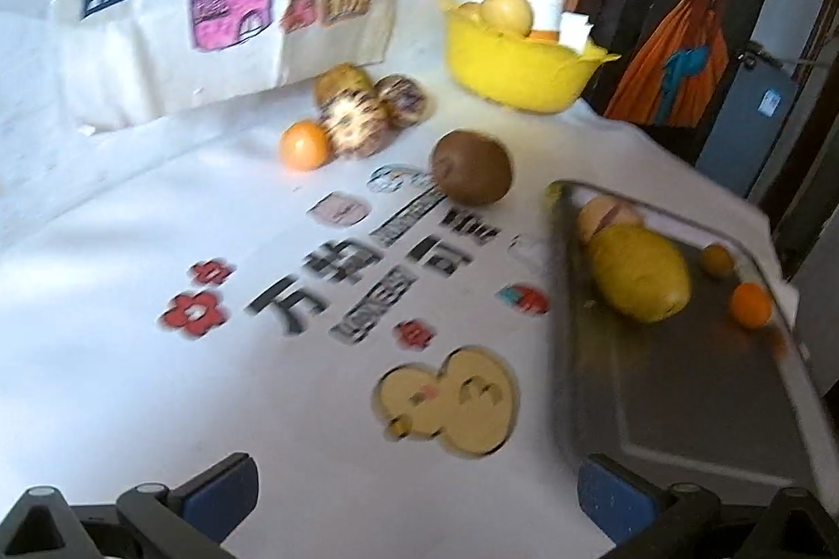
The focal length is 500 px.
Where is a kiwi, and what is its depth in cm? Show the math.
Location: (471, 167)
Opposite edges: (429, 160), (513, 177)
Apparent size = √((513 - 429)² + (177 - 160)²) = 86 px
Actual size ≈ 5.9 cm
Distance from the camera = focal length × actual size / apparent size = 500 × 5.9 / 86 = 34.3 cm
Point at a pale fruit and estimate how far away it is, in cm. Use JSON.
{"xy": [607, 214], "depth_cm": 31.8}
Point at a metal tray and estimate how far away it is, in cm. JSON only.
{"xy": [684, 409], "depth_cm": 24.6}
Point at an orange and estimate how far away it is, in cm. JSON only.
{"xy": [305, 145], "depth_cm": 31.5}
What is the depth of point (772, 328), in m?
0.312
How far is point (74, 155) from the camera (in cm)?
23.5
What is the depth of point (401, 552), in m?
0.165
